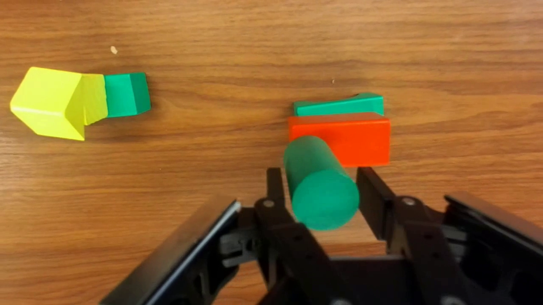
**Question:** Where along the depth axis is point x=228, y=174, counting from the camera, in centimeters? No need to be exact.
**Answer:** 26

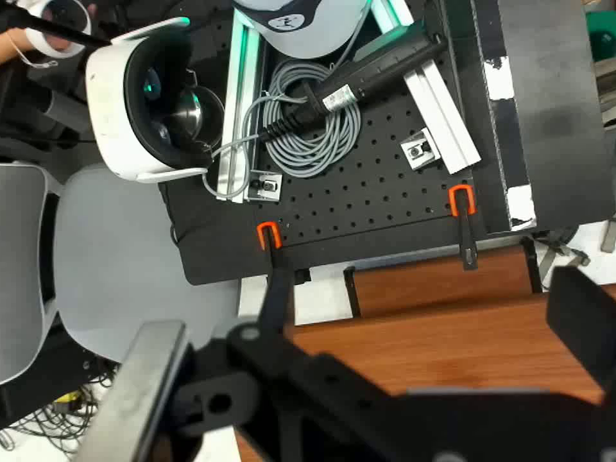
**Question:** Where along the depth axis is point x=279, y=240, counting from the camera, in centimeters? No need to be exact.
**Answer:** 69

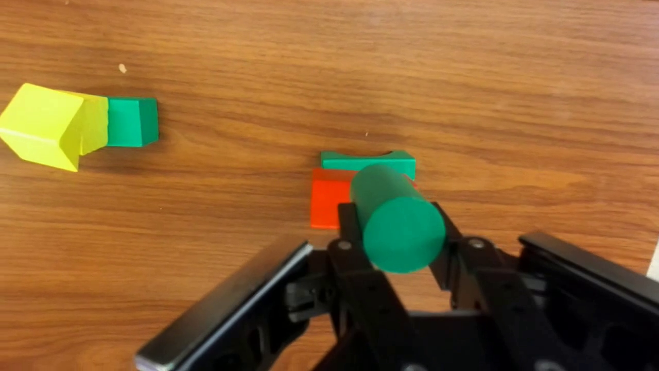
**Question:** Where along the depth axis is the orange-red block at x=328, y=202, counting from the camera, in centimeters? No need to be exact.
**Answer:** 21

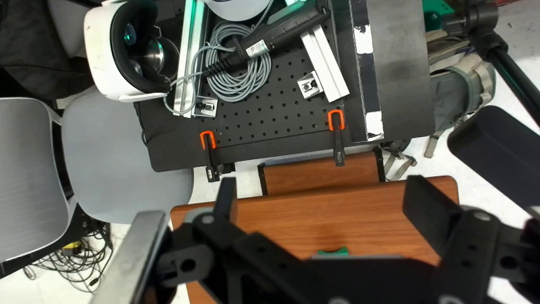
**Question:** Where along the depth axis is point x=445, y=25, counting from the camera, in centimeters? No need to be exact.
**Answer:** 36

